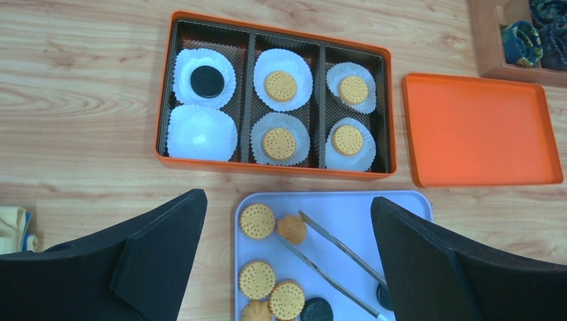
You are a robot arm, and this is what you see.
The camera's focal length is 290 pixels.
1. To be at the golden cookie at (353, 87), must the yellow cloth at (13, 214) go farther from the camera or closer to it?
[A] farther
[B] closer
[A] farther
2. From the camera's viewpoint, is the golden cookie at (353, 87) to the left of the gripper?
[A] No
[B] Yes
[A] No
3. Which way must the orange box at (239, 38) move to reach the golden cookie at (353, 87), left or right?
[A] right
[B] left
[A] right
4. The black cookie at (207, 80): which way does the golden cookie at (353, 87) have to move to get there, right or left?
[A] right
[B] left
[B] left
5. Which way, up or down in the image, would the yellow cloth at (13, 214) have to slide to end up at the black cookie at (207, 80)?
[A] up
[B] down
[A] up
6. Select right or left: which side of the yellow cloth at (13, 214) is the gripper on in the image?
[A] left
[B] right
[B] right
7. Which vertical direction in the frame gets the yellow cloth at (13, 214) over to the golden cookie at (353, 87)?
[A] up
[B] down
[A] up
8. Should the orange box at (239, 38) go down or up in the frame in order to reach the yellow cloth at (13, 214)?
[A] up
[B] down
[B] down
